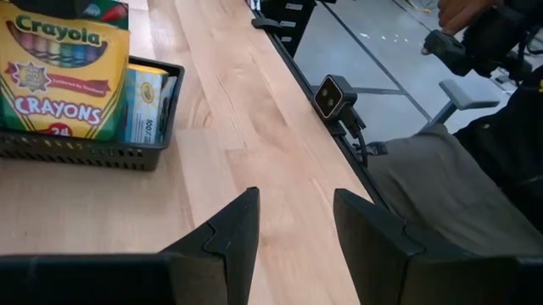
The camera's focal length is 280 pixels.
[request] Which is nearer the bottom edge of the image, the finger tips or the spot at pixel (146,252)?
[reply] The spot at pixel (146,252).
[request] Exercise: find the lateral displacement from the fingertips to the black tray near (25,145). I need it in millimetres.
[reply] Left: 205 millimetres.
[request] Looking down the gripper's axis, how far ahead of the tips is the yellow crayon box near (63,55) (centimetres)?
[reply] Roughly 10.6 centimetres.
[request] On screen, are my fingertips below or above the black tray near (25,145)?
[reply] Below.
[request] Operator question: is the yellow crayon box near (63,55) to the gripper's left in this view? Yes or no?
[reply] Yes.
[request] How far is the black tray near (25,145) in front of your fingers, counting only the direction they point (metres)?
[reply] Roughly 0.106 metres.
